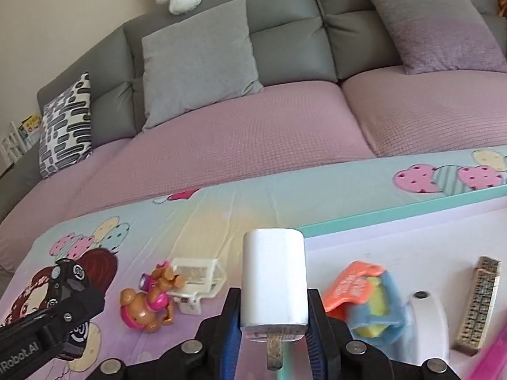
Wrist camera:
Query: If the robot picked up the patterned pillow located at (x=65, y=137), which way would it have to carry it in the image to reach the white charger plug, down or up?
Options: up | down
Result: down
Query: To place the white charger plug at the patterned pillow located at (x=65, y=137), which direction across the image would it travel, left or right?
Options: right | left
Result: left
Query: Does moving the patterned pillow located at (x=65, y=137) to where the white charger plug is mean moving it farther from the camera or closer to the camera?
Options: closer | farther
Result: closer
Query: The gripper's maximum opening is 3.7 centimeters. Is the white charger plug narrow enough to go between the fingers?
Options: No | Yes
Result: Yes
